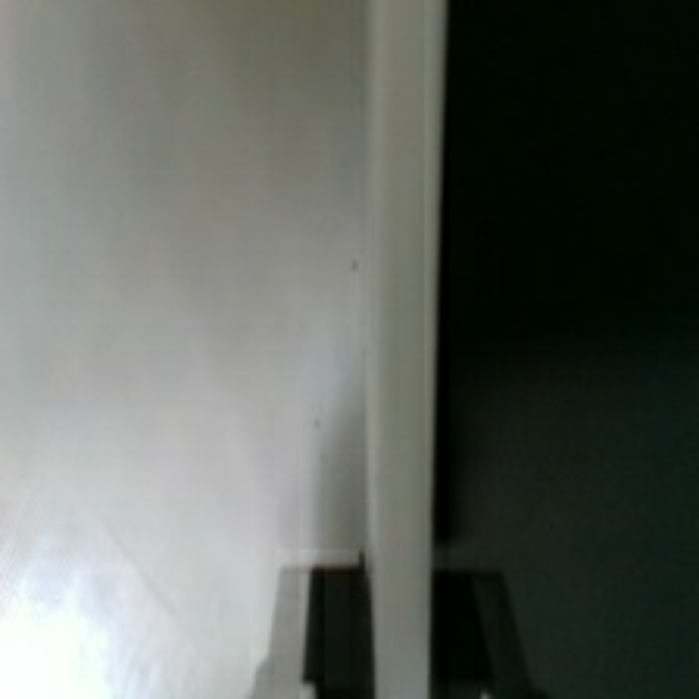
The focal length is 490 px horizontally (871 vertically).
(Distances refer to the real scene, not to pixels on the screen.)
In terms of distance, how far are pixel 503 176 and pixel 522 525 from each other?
0.032 meters

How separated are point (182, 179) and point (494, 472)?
57mm

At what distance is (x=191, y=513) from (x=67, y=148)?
0.039 m

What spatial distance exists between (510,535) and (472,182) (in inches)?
1.31

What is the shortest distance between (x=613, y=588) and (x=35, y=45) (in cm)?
10.7

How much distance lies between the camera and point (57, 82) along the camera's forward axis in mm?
79

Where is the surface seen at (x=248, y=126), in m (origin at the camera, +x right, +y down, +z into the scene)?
(-0.017, -0.020, 0.081)

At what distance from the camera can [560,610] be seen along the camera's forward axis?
83 millimetres

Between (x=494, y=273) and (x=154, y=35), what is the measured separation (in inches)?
2.24

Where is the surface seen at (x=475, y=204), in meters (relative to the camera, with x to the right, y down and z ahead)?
(0.017, -0.011, 0.071)

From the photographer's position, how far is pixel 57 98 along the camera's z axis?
7.9cm

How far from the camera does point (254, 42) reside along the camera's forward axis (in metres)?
0.079

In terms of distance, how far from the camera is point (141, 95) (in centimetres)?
8.0

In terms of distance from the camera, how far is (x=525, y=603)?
3.25 inches

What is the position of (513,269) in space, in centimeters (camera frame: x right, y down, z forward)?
(2.3, -0.6, 7.3)

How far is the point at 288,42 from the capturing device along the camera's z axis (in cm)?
7.9

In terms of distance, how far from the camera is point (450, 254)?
72mm

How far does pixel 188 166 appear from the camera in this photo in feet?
0.267
